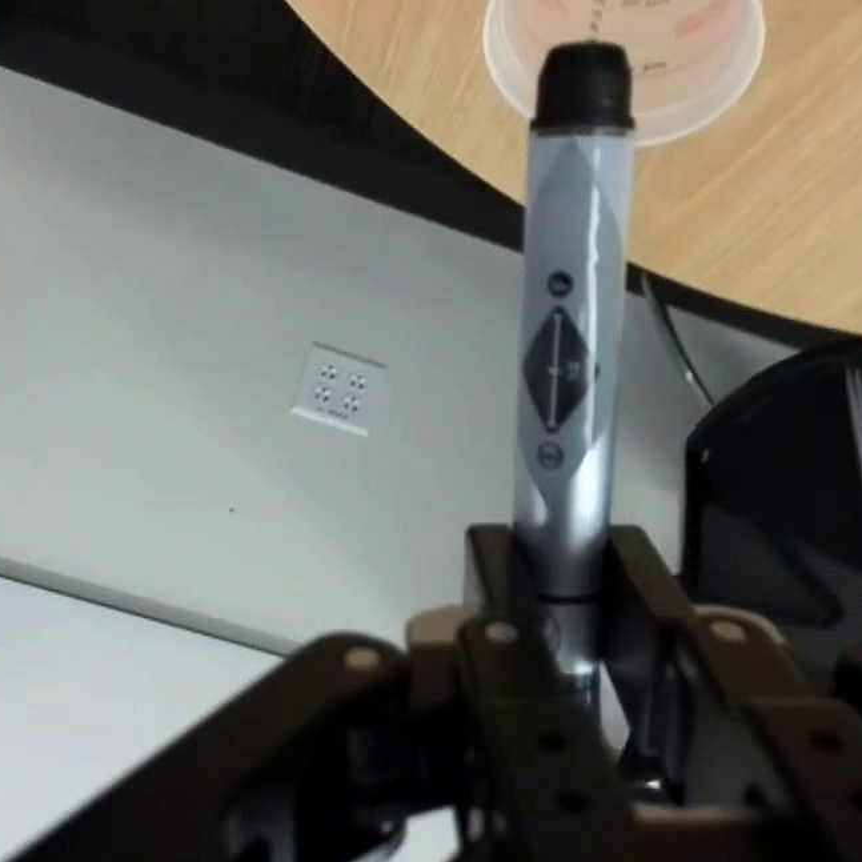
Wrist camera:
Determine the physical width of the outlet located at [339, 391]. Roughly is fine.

5 in

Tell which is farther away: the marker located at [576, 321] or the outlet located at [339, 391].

the outlet

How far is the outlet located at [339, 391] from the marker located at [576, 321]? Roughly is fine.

49 in

